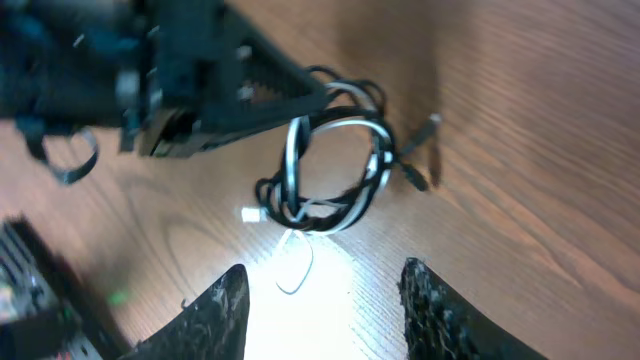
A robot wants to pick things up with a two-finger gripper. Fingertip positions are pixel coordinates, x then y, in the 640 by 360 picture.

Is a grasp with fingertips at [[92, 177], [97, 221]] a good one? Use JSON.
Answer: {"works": false, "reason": "finger_hits_object"}

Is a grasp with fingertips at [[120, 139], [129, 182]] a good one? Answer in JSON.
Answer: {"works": false, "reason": "misses"}

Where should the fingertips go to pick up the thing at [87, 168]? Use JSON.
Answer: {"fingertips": [[81, 193], [101, 158]]}

